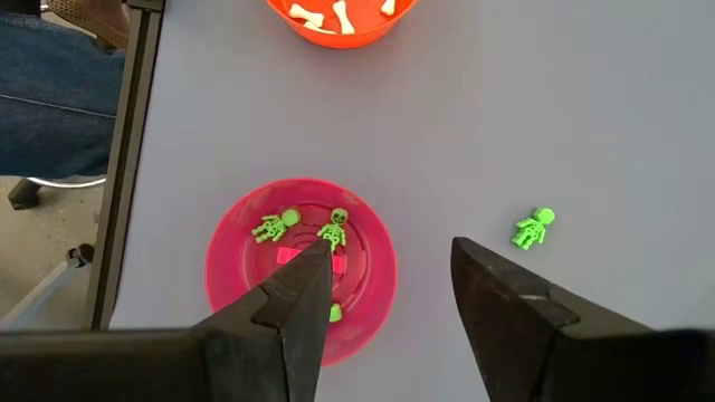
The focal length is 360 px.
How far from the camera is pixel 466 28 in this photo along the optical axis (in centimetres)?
27.0

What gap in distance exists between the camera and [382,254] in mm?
242

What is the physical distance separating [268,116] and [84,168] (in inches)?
13.67

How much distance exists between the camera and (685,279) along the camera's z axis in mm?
276

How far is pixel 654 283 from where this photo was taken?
0.275 metres

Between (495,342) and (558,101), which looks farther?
(558,101)

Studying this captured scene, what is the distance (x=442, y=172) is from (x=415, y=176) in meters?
0.021

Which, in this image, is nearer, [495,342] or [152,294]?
[495,342]

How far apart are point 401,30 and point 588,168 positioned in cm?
17.5

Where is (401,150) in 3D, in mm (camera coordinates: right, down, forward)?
(34, -36, 268)

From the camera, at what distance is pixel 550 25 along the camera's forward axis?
0.272 meters

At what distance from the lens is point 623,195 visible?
275mm

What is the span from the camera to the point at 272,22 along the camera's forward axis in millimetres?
265

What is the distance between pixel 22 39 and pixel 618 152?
1.908ft

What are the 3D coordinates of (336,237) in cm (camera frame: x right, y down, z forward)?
(-1.3, 2.6, 25.3)

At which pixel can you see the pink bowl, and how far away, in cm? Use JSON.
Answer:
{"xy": [259, 267], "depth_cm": 26.1}

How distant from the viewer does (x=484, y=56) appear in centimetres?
27.0

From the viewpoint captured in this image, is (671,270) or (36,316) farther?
(36,316)
